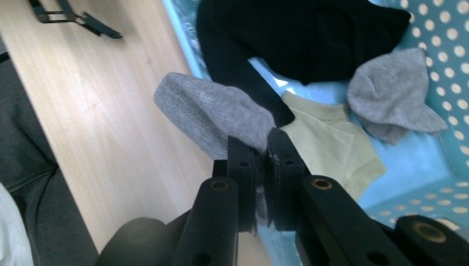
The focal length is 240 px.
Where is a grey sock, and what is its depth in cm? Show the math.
Position in the image: (388, 87)
Opposite edges: (379, 56), (404, 134)
Span in pixels = sqrt((404 - 379)^2 + (134 - 56)^2) = 82 px
Actual span ≈ 7.9 cm
Distance from the camera = focal length * actual span / span in pixels = 240 * 7.9 / 82 = 23.1 cm
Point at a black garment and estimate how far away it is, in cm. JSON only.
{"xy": [31, 177], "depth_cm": 38.4}
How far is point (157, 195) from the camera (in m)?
0.274
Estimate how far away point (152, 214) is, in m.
0.275
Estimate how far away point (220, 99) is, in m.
0.106
